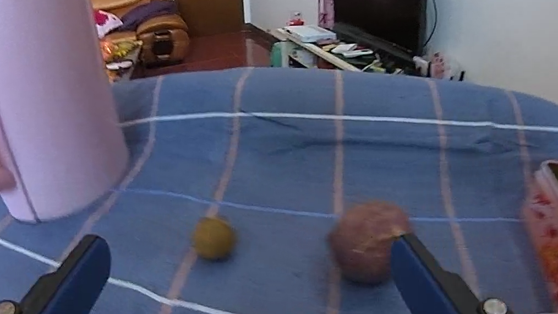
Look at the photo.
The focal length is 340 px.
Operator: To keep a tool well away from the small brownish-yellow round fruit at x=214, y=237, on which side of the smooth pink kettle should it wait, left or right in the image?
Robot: left
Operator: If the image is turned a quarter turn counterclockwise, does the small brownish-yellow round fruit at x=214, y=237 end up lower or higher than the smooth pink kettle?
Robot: higher
